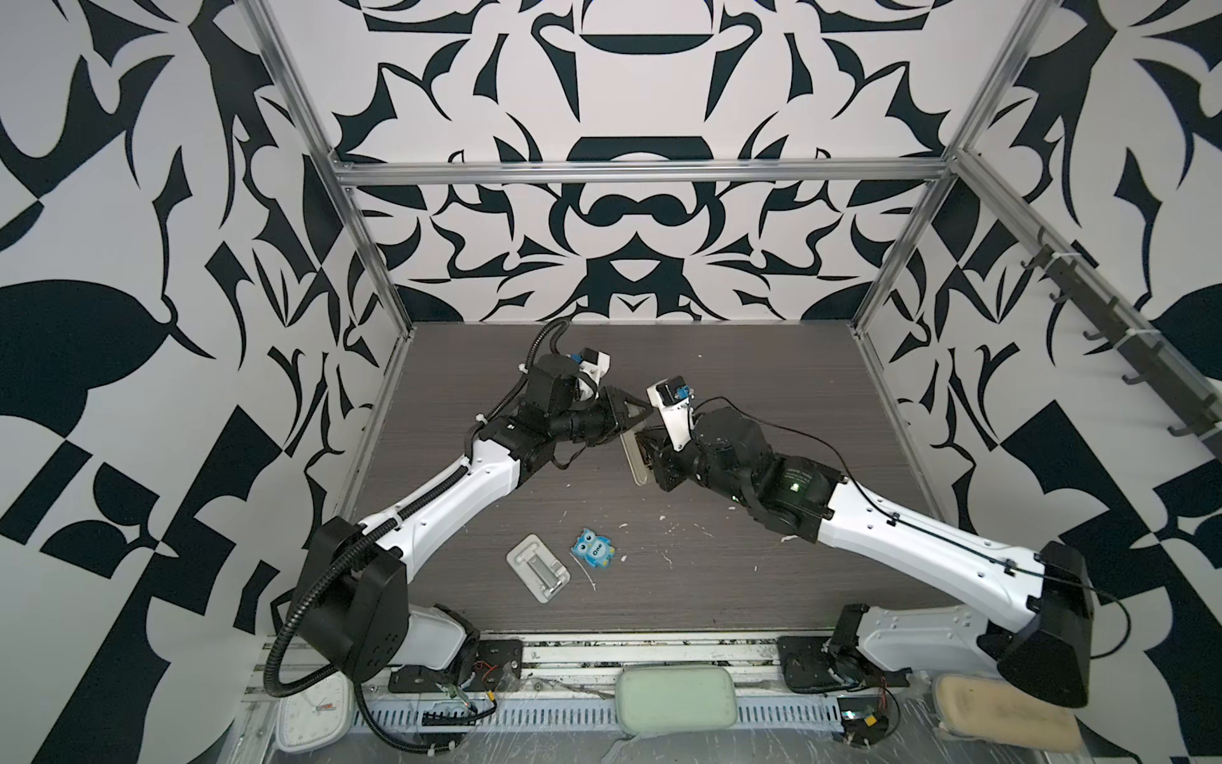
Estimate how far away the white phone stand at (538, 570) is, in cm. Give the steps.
Edge pixels: (515, 546), (562, 593)
Physical size ≈ 11.5 cm
Apparent size = √((562 - 515)² + (593 - 546)²) = 66 px
Focal length ≈ 480 px
Depth = focal length · physical size / apparent size = 480 · 11.5 / 66 = 83.6 cm
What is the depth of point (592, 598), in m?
0.822
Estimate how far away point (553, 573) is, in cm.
82.6
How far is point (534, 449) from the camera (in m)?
0.601
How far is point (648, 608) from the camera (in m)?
0.812
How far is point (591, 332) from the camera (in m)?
1.246
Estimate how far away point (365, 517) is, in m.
0.455
